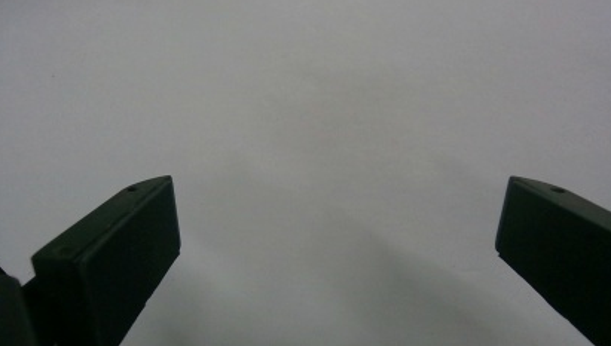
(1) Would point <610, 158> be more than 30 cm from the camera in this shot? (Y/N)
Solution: N
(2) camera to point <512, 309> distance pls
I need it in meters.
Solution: 0.124 m
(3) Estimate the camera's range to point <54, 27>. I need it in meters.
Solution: 0.220 m
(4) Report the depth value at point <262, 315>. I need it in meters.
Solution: 0.132 m
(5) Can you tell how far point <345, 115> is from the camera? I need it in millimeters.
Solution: 168 mm
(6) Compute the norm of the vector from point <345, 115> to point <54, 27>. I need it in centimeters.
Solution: 21.2 cm
